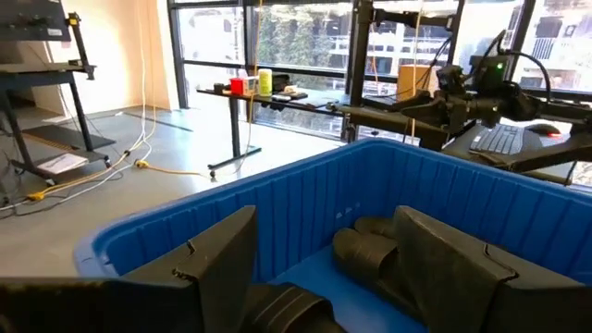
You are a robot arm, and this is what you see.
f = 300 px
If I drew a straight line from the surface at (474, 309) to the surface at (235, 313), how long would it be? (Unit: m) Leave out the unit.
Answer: 0.06
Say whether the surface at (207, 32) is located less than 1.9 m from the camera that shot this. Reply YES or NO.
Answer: NO.
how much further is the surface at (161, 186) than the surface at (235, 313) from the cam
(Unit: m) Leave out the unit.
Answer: 2.63
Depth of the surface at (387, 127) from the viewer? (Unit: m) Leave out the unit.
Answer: 1.13
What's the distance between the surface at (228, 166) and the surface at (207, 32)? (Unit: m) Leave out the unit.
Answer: 2.52
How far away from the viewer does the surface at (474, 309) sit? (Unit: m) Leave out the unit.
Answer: 0.06
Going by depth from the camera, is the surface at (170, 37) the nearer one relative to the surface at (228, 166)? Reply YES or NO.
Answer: NO.
